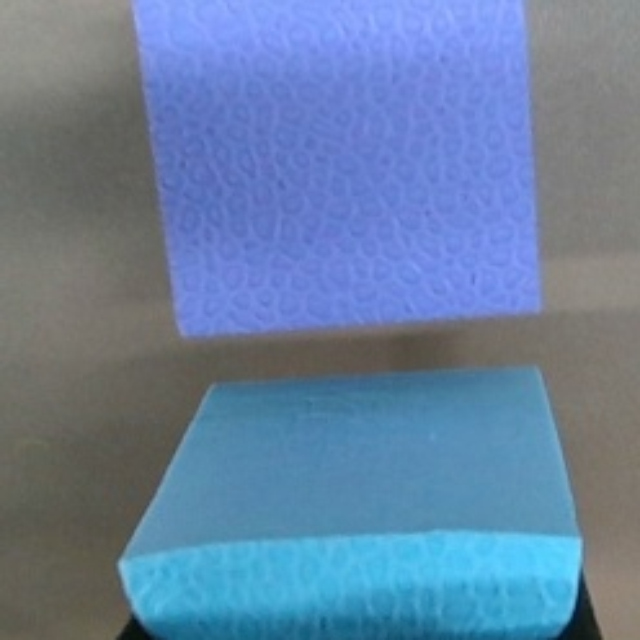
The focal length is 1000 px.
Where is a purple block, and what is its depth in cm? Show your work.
Position in the image: (334, 171)
Edge pixels: (153, 154), (529, 125)
Size in pixels = √((529 − 153)² + (154 − 125)²) = 377 px
Real size ≈ 5.8 cm
Depth = focal length × real size / size in pixels = 1000 × 5.8 / 377 = 15.4 cm
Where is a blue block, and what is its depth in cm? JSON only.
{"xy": [354, 615], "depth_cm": 12.6}
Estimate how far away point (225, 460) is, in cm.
14.7
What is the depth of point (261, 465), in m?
0.146
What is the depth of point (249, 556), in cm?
12.4
